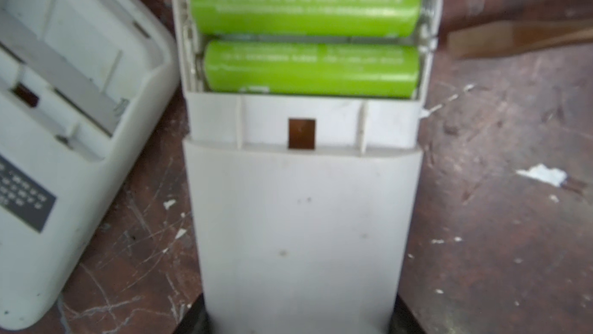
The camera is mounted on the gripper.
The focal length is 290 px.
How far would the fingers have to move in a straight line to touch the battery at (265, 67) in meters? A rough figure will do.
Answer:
0.07
